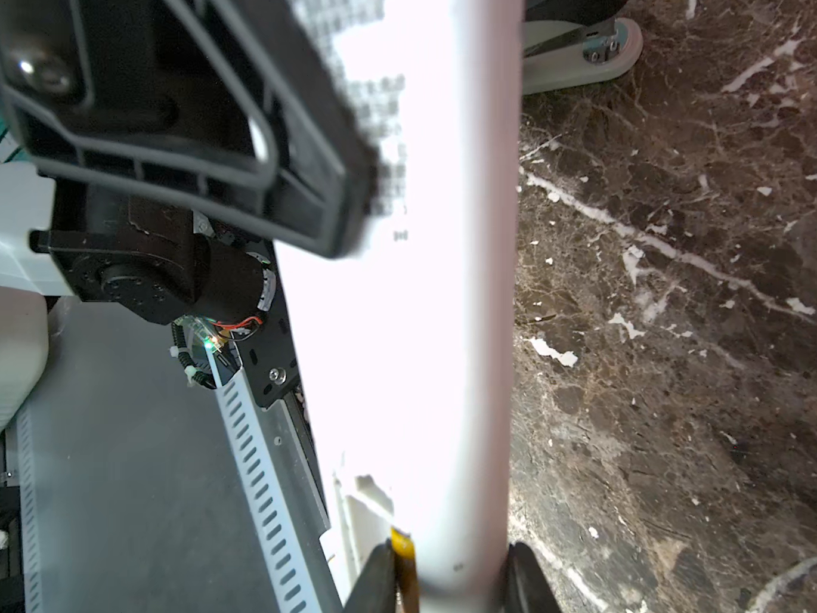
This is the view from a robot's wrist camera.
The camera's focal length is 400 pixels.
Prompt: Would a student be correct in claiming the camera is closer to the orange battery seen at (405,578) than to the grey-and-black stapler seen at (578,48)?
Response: Yes.

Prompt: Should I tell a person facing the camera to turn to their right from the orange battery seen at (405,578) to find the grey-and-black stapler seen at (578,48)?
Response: No.

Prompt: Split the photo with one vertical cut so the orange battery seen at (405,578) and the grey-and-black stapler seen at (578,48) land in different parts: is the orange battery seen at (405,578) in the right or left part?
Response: Left.

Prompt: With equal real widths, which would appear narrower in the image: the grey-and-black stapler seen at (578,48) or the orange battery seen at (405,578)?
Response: The grey-and-black stapler.

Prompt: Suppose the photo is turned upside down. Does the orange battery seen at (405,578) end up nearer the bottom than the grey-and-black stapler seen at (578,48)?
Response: No.

